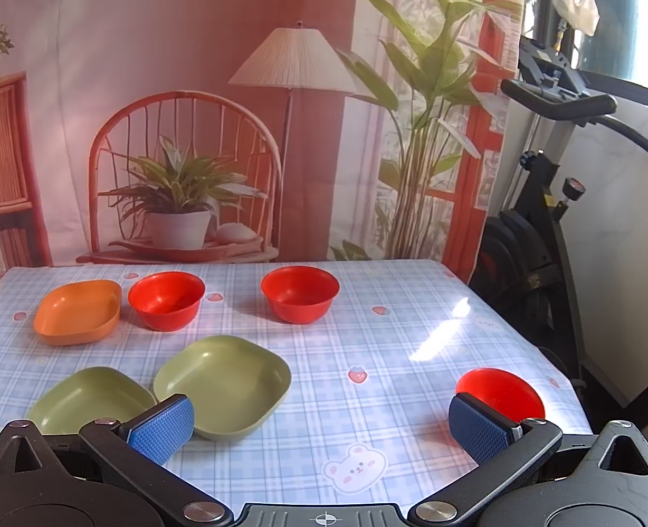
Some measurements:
What depth does the camera see point (313, 469) at (millimeters)? Digits only.
368
What's the z-distance of point (634, 317) from the camera (millimeters)? Digits only.
823
Distance of point (107, 179) from the lens (millimeters)? Digits only.
722
What's the depth to point (238, 460) (millimeters)? Digits only.
369
What's the depth to point (217, 95) (millimeters)? Digits only.
692
Which is at a greater distance from the camera, point (193, 309) or point (521, 414)?
point (193, 309)
